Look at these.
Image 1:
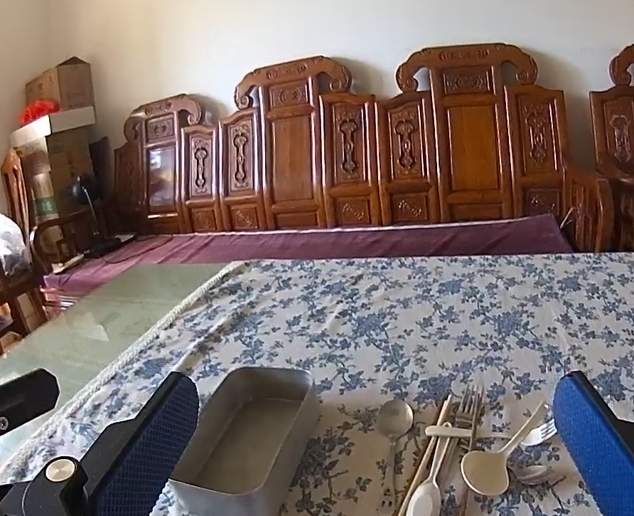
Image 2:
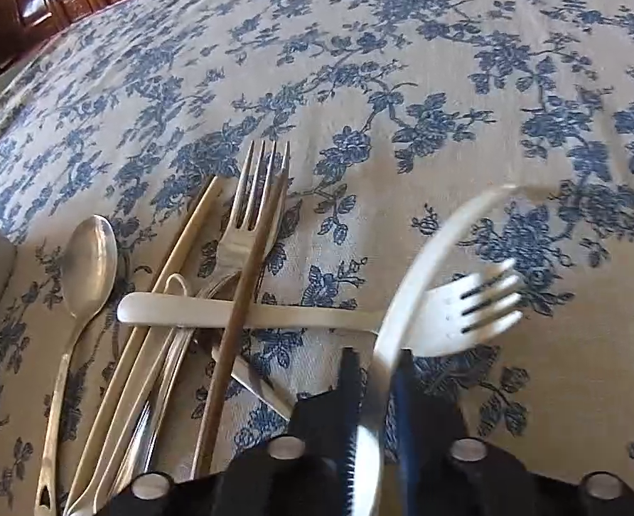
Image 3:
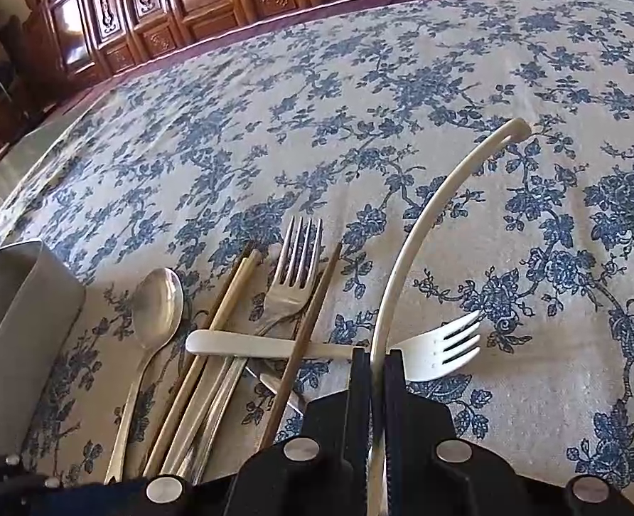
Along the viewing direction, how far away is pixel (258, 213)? 30 centimetres
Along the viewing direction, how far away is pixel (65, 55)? 155 centimetres
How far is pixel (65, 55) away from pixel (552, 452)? 209 centimetres
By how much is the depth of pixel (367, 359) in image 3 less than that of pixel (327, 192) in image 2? 7 centimetres
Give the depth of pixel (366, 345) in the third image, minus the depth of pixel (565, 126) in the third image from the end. -111 centimetres
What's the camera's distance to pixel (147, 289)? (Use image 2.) 18 centimetres
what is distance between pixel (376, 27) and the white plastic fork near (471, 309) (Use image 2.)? 21 centimetres
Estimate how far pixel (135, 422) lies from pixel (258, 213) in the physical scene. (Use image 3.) 16 centimetres
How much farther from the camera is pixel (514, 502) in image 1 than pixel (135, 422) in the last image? 13 centimetres
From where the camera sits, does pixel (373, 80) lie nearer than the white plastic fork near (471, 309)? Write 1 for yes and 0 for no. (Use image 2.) 0
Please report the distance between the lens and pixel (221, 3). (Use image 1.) 169 centimetres
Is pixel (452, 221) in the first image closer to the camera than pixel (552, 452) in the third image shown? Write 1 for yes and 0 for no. 0
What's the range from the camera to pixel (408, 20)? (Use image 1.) 146 centimetres
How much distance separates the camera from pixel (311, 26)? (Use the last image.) 58 centimetres
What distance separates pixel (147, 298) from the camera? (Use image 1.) 98 centimetres
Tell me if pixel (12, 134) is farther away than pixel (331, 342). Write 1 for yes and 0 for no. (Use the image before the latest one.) 1
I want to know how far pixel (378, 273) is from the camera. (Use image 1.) 91 centimetres
